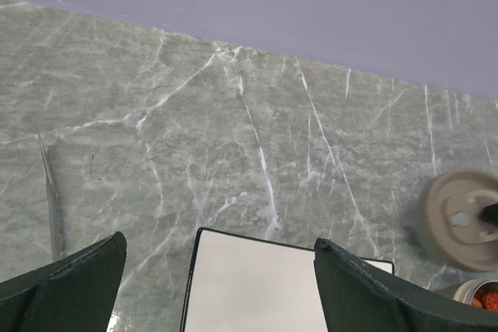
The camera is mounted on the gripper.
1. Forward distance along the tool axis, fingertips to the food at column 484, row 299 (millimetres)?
62 mm
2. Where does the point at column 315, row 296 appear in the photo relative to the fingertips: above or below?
below
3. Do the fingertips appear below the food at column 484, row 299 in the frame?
no
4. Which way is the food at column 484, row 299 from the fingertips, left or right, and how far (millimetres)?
right 268 mm
